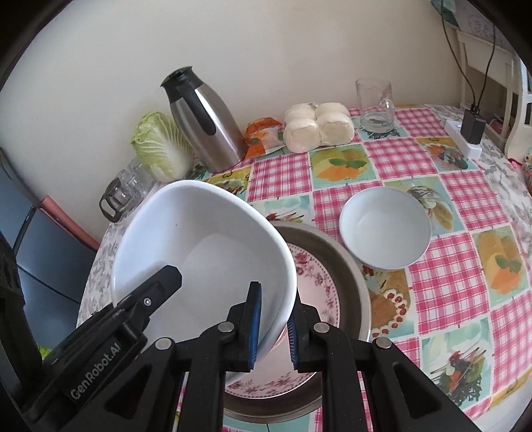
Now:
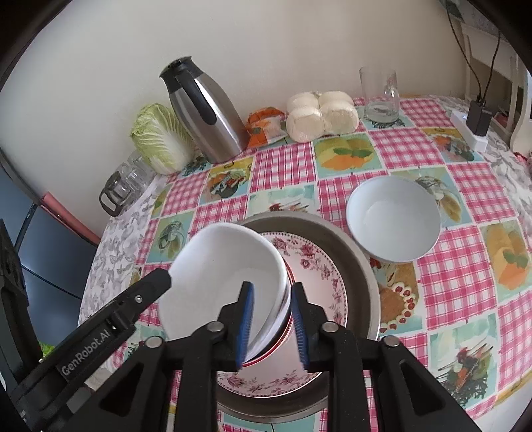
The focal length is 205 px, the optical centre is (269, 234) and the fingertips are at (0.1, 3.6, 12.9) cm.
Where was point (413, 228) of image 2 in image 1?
[405, 236]
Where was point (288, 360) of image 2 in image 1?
[282, 362]
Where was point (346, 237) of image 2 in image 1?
[339, 246]
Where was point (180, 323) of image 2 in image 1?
[181, 327]
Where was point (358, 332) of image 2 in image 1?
[350, 334]
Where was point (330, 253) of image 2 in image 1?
[323, 261]
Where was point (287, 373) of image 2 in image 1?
[281, 375]
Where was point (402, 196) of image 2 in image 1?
[395, 206]
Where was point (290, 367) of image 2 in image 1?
[284, 369]
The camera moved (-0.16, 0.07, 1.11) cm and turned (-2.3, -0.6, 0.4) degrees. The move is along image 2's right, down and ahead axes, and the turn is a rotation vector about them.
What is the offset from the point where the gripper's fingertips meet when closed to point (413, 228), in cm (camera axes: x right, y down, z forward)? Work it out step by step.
In image 1: (405, 236)
Lens distortion: too large to triangulate
Estimated depth ≈ 20.0 cm
Right of the camera ≈ 17.2 cm
Down from the camera ≈ -0.7 cm
From the fingertips = (right, down, depth) - fingertips = (17.2, -0.7, 20.0) - (0.1, 3.6, 12.9) = (17.1, -4.3, 7.1) cm
Between the fingers? no
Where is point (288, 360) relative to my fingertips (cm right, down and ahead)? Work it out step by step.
In image 1: (282, 362)
Lens distortion: too large to triangulate
Estimated depth ≈ 17.2 cm
Right of the camera ≈ 1.8 cm
Down from the camera ≈ 12.3 cm
From the fingertips = (right, down, depth) - fingertips = (1.8, 12.3, 17.2) - (0.1, 3.6, 12.9) = (1.7, 8.7, 4.3) cm
Between the fingers? no
